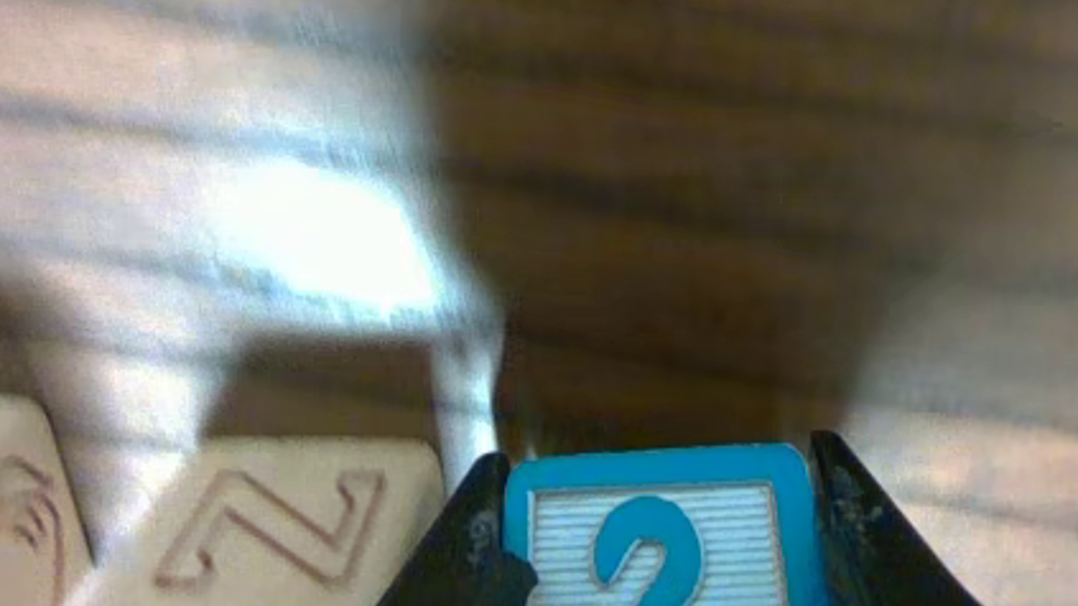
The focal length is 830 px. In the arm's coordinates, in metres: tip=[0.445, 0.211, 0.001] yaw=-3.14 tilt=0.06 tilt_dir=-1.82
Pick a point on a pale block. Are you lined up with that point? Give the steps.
Pale block: at (256, 566)
Where the gripper would land: (635, 518)
Error right in the image: about -0.037 m
Error up in the image: about 0.005 m, after correcting for the viewing angle (in raw pixels, the point is below the landing spot)
Image right, in the arm's axes = (cos(yaw), sin(yaw)) = (cos(-3.14), sin(-3.14)) = (-1.000, -0.002)
Image up, in the arm's axes = (-sin(yaw), cos(yaw)) = (0.002, -1.000)
Move = error right * image right + error up * image up = -0.037 * (-1.000, -0.002) + 0.005 * (0.002, -1.000) = (0.037, -0.005) m
Target = tip + move = (0.445, 0.211) + (0.037, -0.005) = (0.482, 0.206) m
Distance to move = sqrt(0.037^2 + (-0.005)^2) = 0.037 m
Lined up (within 0.02 m)? 0.037 >= 0.02, so no
